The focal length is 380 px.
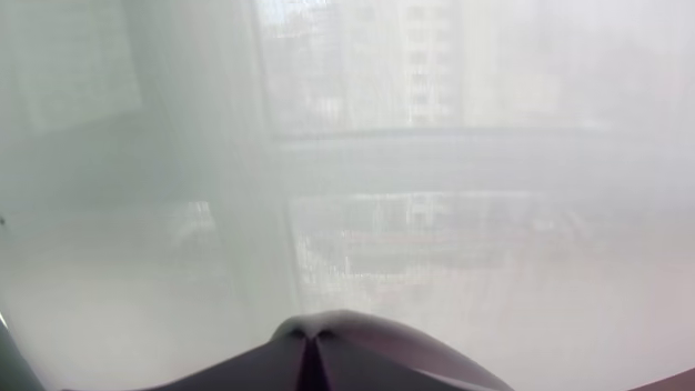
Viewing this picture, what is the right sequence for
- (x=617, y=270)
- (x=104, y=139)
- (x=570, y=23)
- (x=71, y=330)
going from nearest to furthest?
(x=570, y=23) < (x=104, y=139) < (x=617, y=270) < (x=71, y=330)

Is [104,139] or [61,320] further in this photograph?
[61,320]

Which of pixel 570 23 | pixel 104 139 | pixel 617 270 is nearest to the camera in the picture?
pixel 570 23

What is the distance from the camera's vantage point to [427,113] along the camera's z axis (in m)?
0.320

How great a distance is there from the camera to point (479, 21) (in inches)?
11.13

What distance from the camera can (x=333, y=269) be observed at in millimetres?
393

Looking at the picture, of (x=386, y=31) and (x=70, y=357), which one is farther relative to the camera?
(x=70, y=357)

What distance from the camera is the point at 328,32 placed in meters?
0.291

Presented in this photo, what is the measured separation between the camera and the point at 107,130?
32.3 centimetres

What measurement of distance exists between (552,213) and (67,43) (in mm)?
520

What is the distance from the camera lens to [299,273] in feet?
1.299

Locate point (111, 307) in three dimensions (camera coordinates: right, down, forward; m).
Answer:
(-0.316, 0.144, 0.428)

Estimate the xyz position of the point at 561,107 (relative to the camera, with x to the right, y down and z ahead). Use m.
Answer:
(0.199, -0.086, 0.311)

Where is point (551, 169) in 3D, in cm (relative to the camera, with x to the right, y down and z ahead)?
(20.0, -3.0, 33.8)

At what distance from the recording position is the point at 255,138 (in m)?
0.331

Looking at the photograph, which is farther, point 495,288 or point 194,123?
point 495,288

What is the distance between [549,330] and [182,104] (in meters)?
0.499

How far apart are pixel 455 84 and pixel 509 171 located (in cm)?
9.8

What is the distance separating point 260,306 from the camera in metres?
0.417

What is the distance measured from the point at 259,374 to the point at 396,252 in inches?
13.04

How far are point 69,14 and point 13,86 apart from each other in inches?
4.66

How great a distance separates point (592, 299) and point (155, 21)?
0.573 metres

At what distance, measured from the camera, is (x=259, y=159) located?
340 mm
